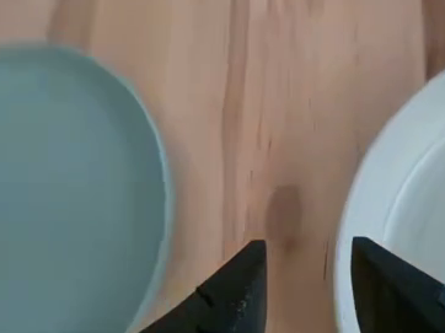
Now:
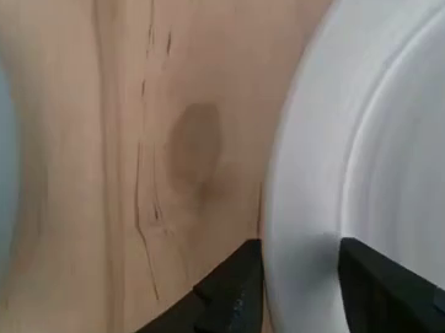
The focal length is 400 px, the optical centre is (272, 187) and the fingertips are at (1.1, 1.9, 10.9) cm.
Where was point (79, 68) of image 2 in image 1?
[210, 158]
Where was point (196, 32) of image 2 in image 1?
[287, 138]
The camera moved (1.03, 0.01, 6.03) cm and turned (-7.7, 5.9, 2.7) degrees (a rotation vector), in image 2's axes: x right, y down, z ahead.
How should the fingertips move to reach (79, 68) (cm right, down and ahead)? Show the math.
In image 1: (210, 158)
Lens distortion: small
With the camera's turn undone = (210, 158) rotated by (7.7, -5.9, -2.7) degrees = (163, 106)
Parallax in x = 163 − 79 = 84 px
Pixels from centre = 163 − 272 = -109 px
Depth = (focal length × move right − pixels from centre × move ahead) ÷ parallax = (400 × 1.03 − (-109) × 6.03) ÷ 84 = (412 − (-657.27)) ÷ 84 = 1069.27 ÷ 84 = 12.7 cm
Right of the camera = (x − centre x) × depth ÷ focal length = (79 − 272) × 12.7 ÷ 400 = -6.1 cm
Down from the camera = (y − centre y) × depth ÷ focal length = (68 − 187) × 12.7 ÷ 400 = -3.8 cm
From the fingertips = (right, down, depth) − fingertips = (-6.1, -3.8, 12.7) − (1.1, 1.9, 10.9) = (-7.2, -5.7, 1.8) cm
Would closing now pinch that exact spot? no
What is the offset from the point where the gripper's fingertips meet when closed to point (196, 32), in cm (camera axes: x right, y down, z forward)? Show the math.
In image 1: (287, 138)
Lens distortion: small
With the camera's turn undone = (287, 138) rotated by (7.7, -5.9, -2.7) degrees = (242, 82)
Parallax in y = 82 − 32 = 50 px
Pixels from centre = 82 − 187 = -105 px
Depth = (focal length × move down − pixels from centre × move ahead) ÷ parallax = (400 × 0.01 − (-105) × 6.03) ÷ 50 = (4 − (-633.15)) ÷ 50 = 637.15 ÷ 50 = 12.7 cm
Right of the camera = (x − centre x) × depth ÷ focal length = (196 − 272) × 12.7 ÷ 400 = -2.4 cm
Down from the camera = (y − centre y) × depth ÷ focal length = (32 − 187) × 12.7 ÷ 400 = -4.9 cm
From the fingertips = (right, down, depth) − fingertips = (-2.4, -4.9, 12.7) − (1.1, 1.9, 10.9) = (-3.5, -6.8, 1.8) cm
Would closing now pinch that exact spot? no
